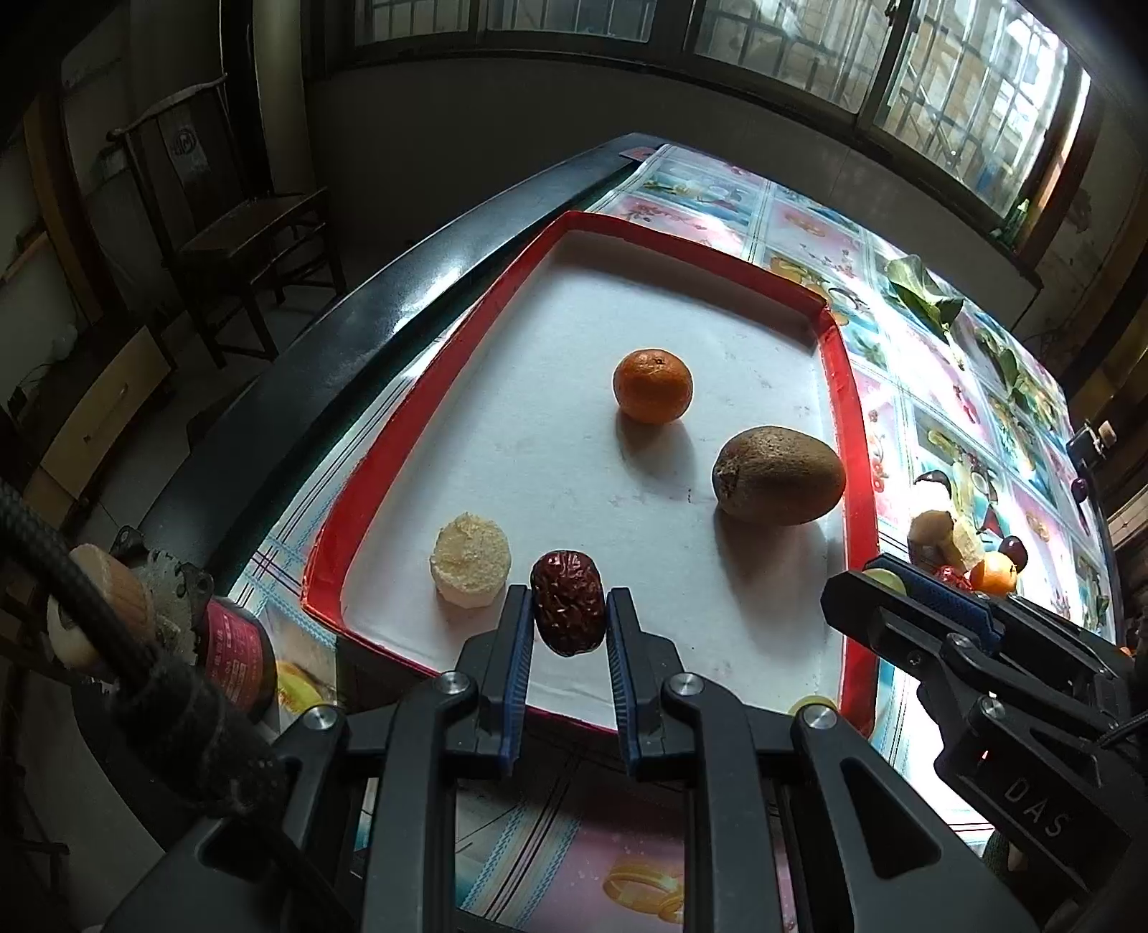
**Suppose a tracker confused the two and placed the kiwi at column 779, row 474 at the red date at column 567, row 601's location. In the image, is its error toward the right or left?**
Left.

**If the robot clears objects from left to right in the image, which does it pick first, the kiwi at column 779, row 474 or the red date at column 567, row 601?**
The red date.

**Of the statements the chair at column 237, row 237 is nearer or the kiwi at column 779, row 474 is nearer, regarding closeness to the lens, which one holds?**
The kiwi is nearer.

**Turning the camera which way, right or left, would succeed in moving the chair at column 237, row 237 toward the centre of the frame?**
Left.

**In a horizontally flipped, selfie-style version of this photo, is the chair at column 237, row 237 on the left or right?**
Right.

